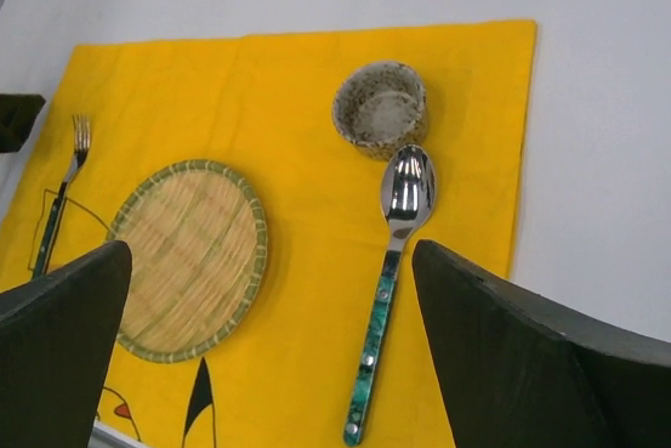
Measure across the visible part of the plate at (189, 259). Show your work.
Physical size ≈ 17.5 cm
Edges: (181, 162), (199, 355)
Size in the image = sqrt((199 - 181)^2 + (355 - 162)^2) = 194 px
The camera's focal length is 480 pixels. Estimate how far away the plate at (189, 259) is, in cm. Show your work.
Distance = focal length * physical size / size in the image = 480 * 17.5 / 194 = 43.3 cm
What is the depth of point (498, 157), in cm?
33.8
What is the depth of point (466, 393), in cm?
11.0
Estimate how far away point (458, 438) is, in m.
0.115
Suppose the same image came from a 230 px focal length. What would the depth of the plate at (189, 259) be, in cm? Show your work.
Distance = focal length * physical size / size in the image = 230 * 17.5 / 194 = 20.7 cm
